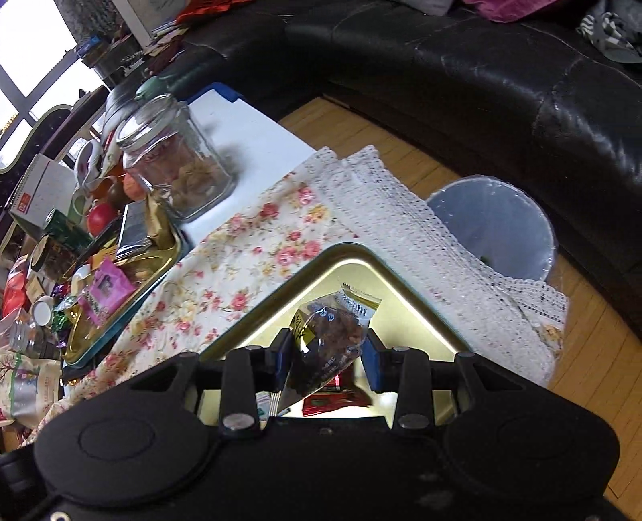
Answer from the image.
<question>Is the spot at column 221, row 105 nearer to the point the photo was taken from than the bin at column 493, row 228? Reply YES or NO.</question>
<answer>NO</answer>
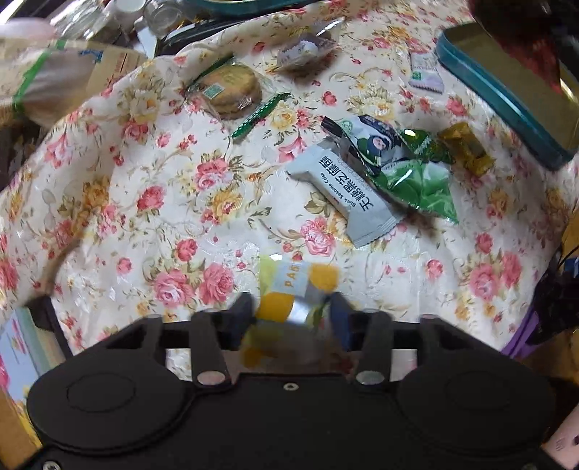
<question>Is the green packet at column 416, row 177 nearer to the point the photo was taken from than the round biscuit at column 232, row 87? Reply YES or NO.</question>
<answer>YES</answer>
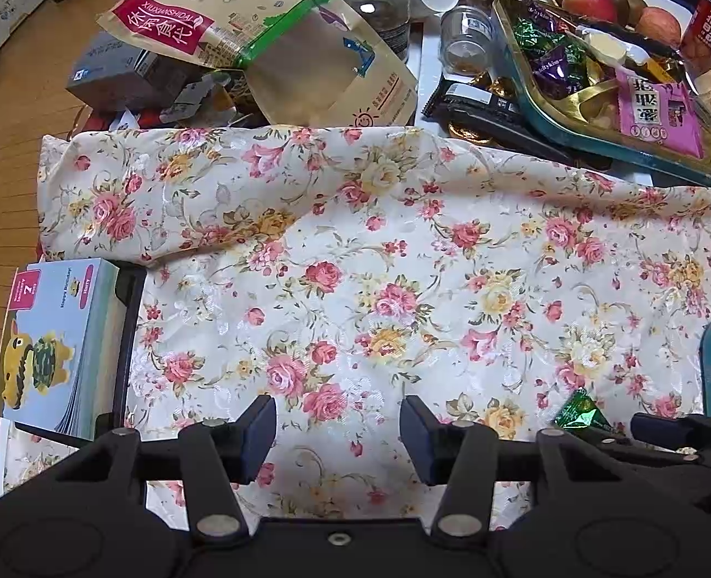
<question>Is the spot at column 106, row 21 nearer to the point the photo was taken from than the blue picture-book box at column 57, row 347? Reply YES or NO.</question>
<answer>YES</answer>
